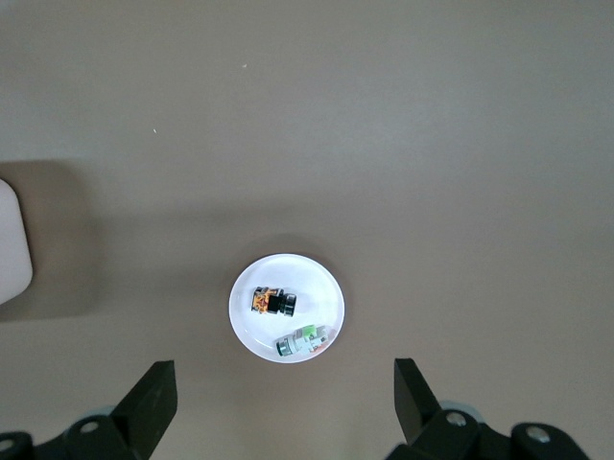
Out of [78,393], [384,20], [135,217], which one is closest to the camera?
[384,20]

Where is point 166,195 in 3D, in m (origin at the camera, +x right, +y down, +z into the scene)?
(-0.223, -0.057, 0.581)

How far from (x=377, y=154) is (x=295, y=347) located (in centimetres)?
32.9

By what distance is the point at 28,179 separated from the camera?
0.577 meters

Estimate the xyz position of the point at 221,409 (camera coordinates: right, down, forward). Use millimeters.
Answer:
(-153, 311, 643)

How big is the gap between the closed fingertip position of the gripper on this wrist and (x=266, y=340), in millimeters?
469

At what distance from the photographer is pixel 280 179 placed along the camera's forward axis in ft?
1.887

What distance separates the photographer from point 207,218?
0.587 m

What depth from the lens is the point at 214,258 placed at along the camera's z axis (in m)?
0.598

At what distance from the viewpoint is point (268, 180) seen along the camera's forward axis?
575mm

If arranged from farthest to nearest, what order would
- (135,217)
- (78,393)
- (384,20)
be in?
(78,393)
(135,217)
(384,20)

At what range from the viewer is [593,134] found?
0.559 m

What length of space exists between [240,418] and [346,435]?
0.189 metres

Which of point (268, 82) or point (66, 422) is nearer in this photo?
point (268, 82)

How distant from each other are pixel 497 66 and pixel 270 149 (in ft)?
1.179

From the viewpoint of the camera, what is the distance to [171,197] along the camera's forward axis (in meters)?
0.581

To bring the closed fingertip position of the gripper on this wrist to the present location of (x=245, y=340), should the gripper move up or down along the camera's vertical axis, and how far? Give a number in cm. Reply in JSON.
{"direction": "down", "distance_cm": 11.8}

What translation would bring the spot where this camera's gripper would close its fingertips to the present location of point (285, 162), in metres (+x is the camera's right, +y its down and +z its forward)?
(-0.025, -0.166, 0.407)

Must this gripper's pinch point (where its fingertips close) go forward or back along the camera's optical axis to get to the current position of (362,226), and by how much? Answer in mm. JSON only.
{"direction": "forward", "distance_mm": 422}

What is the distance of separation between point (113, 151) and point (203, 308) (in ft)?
0.931

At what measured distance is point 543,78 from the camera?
0.546m

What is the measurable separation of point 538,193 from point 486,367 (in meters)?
0.301

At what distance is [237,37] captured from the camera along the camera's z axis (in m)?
0.540

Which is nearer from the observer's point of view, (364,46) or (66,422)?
(364,46)

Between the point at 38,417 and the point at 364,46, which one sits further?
the point at 38,417

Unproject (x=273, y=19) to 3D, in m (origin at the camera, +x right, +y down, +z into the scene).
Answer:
(-0.051, -0.308, 0.535)

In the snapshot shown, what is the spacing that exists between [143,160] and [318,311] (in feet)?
1.199
